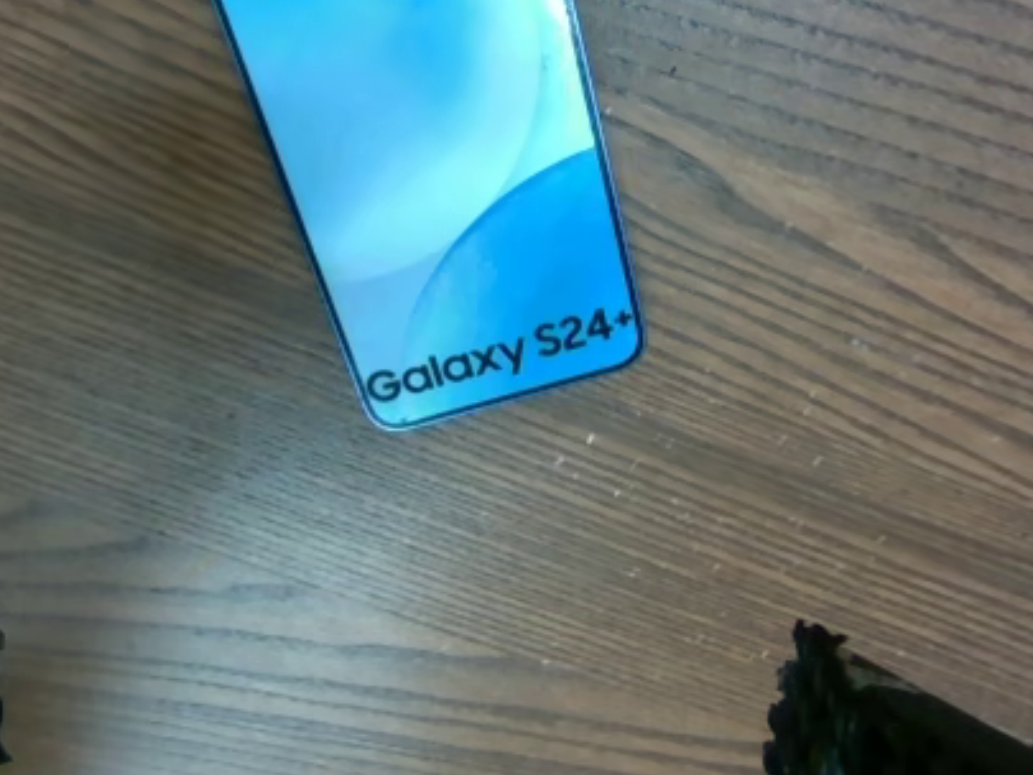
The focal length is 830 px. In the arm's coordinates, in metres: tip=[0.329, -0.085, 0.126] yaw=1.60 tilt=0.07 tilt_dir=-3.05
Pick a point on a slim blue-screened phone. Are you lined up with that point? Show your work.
Slim blue-screened phone: at (434, 156)
Going straight down, the gripper lands at: (397, 331)
Error right in the image: about 0.008 m
Error up in the image: about 0.044 m
Image right, in the arm's axes = (cos(yaw), sin(yaw)) = (cos(1.60), sin(1.60)) = (-0.029, 1.000)
Image up, in the arm's axes = (-sin(yaw), cos(yaw)) = (-1.000, -0.029)
Move = error right * image right + error up * image up = 0.008 * (-0.029, 1.000) + 0.044 * (-1.000, -0.029) = (-0.044, 0.007) m
New position = tip + move = (0.329, -0.085) + (-0.044, 0.007) = (0.285, -0.078) m
Distance to move = sqrt((-0.044)^2 + 0.007^2) = 0.045 m
Lined up (within 0.02 m)? 0.045 >= 0.02, so no
